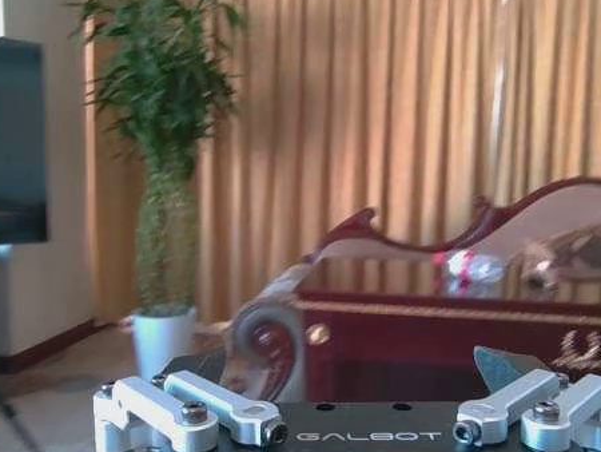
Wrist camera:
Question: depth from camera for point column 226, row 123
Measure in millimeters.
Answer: 3280

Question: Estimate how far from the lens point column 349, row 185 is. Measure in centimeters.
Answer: 321.5

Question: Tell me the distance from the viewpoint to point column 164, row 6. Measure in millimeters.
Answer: 2576

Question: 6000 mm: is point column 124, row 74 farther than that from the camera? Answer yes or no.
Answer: no

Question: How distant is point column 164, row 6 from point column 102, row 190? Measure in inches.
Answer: 52.3

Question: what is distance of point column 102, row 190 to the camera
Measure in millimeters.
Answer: 3411

